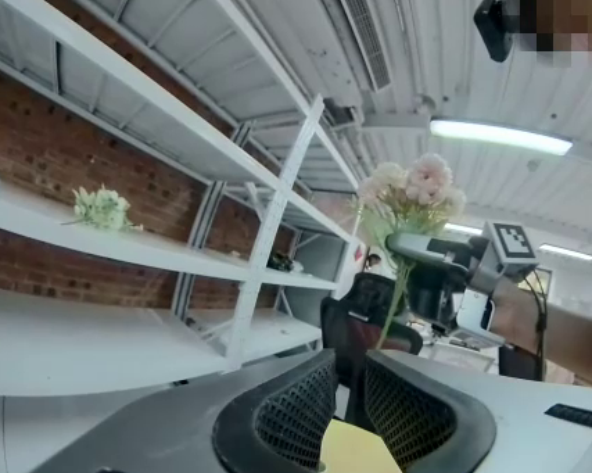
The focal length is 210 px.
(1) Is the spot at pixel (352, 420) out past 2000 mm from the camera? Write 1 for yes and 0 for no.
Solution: 0
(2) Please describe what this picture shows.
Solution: The picture shows a room with white shelving against a brick wall, where a device near a person's arm holds a bunch of pale pink flowers above the black gripper jaws at the bottom of the view.
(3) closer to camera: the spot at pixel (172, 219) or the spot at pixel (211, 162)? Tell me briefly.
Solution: the spot at pixel (211, 162)
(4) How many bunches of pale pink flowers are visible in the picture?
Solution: There is one bunch of pale pink flowers.
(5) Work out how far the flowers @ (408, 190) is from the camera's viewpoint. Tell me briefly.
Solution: It's 251 mm away.
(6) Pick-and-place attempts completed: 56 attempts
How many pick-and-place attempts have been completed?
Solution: A total of 56 attempts have been completed.
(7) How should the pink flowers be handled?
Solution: They should be held gently by the stems so that the petals are not crushed.
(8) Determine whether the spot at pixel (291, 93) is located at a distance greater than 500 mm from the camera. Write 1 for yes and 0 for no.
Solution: 1
